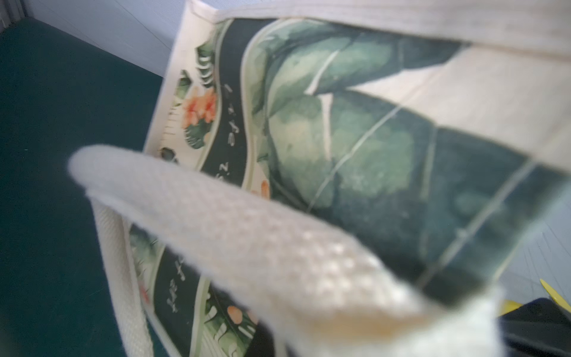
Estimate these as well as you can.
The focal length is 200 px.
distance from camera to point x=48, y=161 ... 29 centimeters
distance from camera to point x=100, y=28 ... 41 centimeters
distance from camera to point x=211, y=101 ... 14 centimeters
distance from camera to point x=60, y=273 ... 25 centimeters
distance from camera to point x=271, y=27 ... 8 centimeters
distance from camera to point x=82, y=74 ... 38 centimeters
